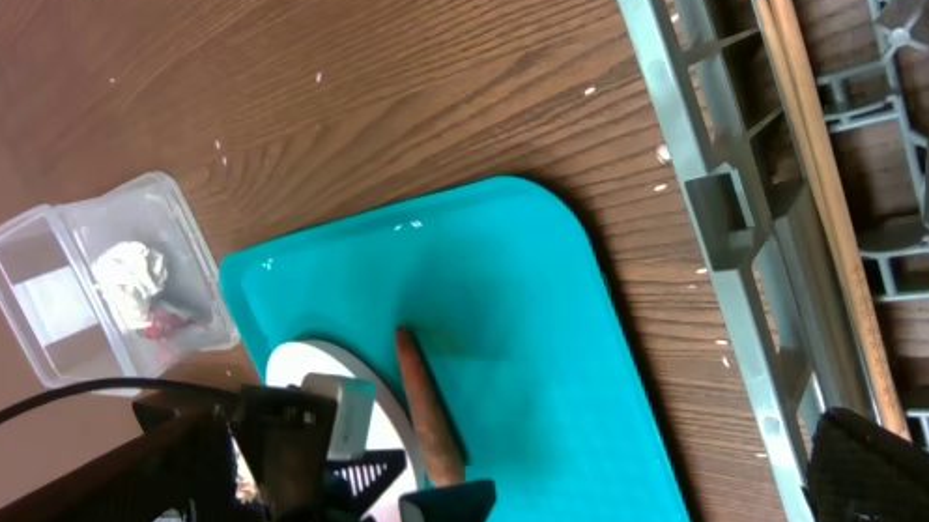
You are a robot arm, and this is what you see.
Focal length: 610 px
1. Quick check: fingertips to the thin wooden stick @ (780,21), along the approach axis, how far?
Approximately 15.9 cm.
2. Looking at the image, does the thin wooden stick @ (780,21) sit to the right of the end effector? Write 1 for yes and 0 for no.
1
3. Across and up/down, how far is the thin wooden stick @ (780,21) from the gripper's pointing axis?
Right: 9.4 cm, up: 4.4 cm.
